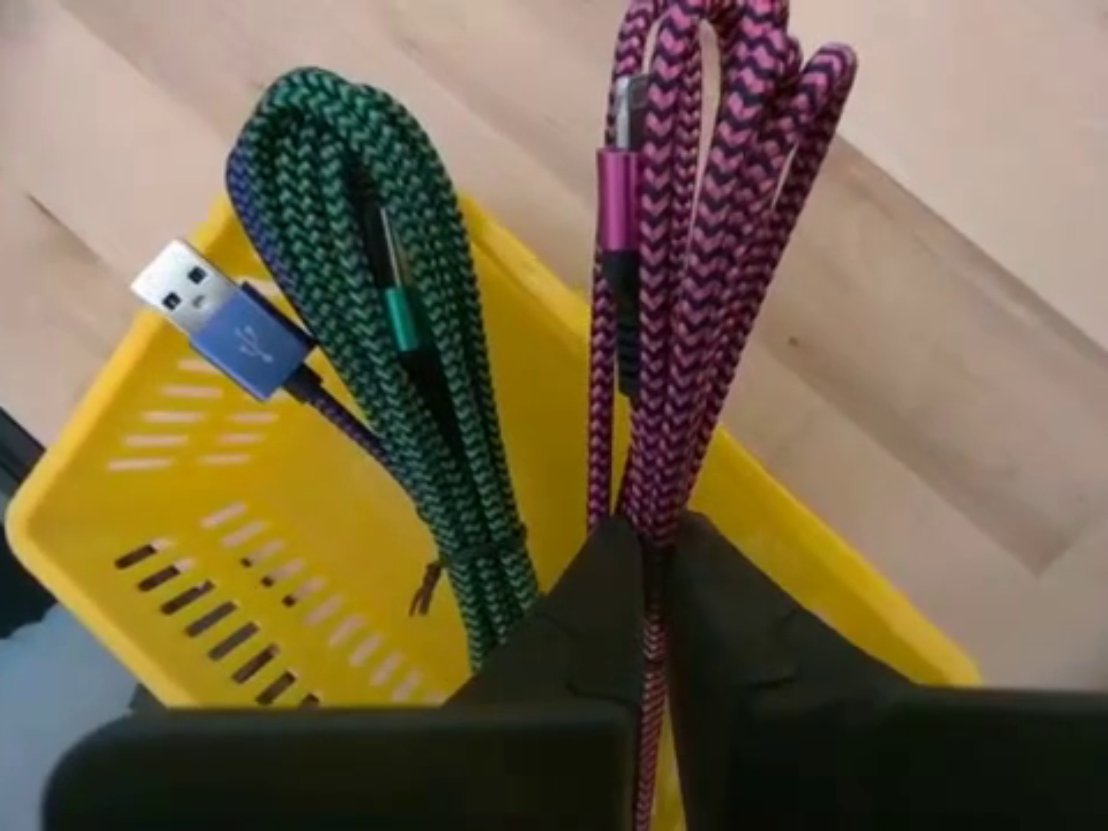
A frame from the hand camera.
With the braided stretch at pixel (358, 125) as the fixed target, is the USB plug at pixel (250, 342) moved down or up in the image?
Up
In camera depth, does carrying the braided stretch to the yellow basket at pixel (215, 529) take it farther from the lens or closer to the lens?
Farther
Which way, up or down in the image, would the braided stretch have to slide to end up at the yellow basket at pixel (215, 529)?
Down
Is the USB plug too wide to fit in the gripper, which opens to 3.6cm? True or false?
False
